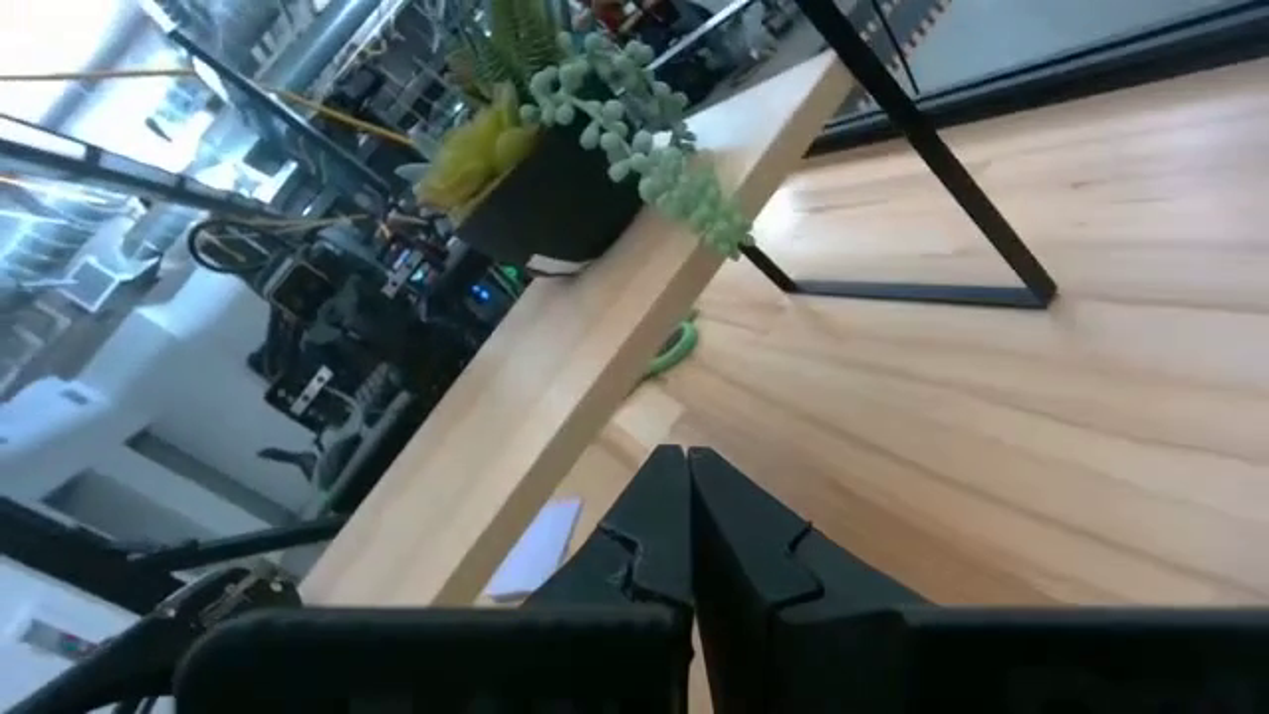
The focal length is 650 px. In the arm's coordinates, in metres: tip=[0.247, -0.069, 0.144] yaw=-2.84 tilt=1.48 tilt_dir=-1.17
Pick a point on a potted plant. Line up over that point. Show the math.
Potted plant: at (570, 151)
Where the gripper would land: below the picture
Gap right in the picture ≈ -0.011 m
Gap up in the picture ≈ 0.195 m
Picture right, in the arm's axes = (cos(yaw), sin(yaw)) = (cos(-2.84), sin(-2.84)) = (-0.955, -0.297)
Picture up, in the arm's axes = (-sin(yaw), cos(yaw)) = (0.297, -0.955)
Move = gap right × picture right + gap up × picture up = -0.011 × (-0.955, -0.297) + 0.195 × (0.297, -0.955) = (0.068, -0.183) m
Goal = tip + move = (0.247, -0.069) + (0.068, -0.183) = (0.315, -0.252) m
Distance to move = √(0.068² + (-0.183)²) = 0.195 m
Lined up to begin with (within 0.02 m)? 0.195 ≥ 0.02, so no
